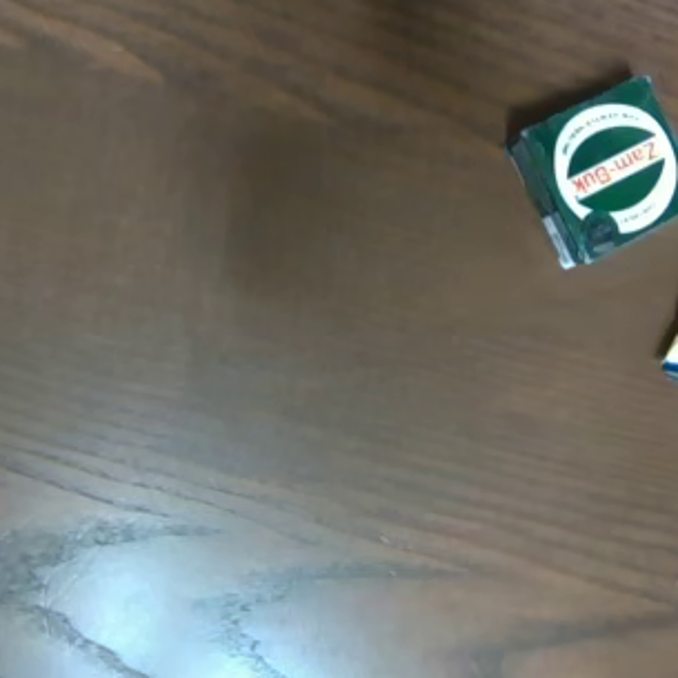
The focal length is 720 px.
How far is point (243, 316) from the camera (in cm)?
30.7
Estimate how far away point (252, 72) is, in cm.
31.3
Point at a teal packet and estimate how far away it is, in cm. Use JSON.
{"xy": [601, 163], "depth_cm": 30.4}
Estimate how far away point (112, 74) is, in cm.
30.5
